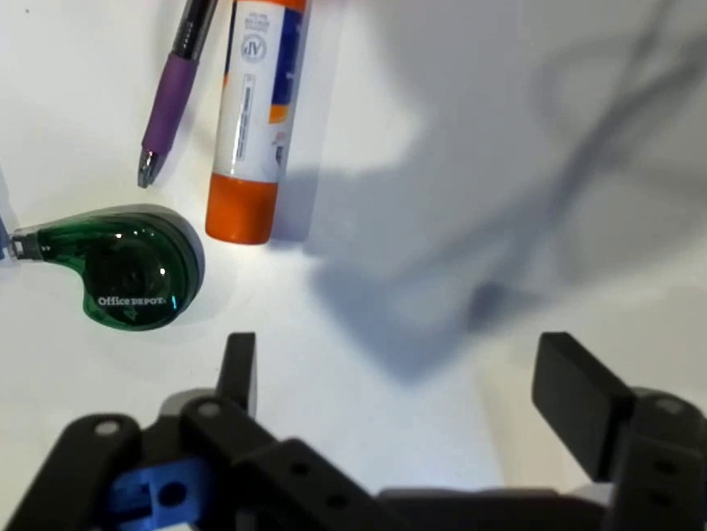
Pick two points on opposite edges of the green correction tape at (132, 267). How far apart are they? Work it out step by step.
Real size ~ 5.4 cm
Edge pixels: (98, 209), (125, 330)
Apparent size = sqrt((125 - 98)**2 + (330 - 209)**2) = 124 px
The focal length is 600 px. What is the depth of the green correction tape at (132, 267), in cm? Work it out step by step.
Depth = focal length * real size / apparent size = 600 * 5.4 / 124 = 26.1 cm
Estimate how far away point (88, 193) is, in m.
0.269
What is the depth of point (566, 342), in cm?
15.0
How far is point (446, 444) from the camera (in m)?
0.290
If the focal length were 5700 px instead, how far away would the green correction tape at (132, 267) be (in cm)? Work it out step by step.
Depth = focal length * real size / apparent size = 5700 * 5.4 / 124 = 248.2 cm
